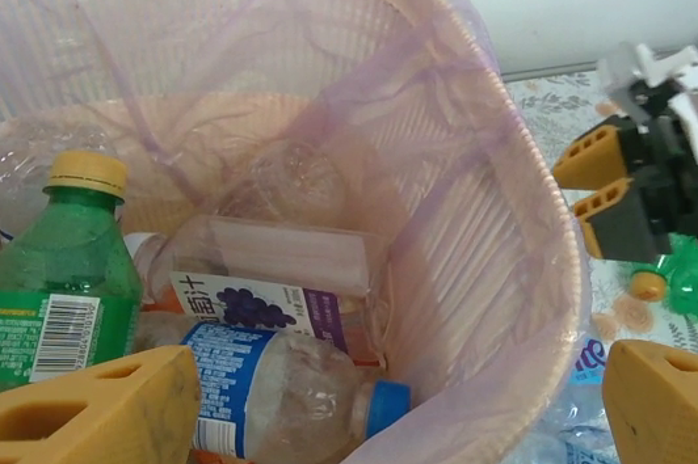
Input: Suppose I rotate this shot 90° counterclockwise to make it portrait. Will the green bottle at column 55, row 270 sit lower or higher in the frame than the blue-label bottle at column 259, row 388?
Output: lower
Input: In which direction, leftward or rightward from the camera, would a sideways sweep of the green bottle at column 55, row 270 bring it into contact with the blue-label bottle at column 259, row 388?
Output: rightward
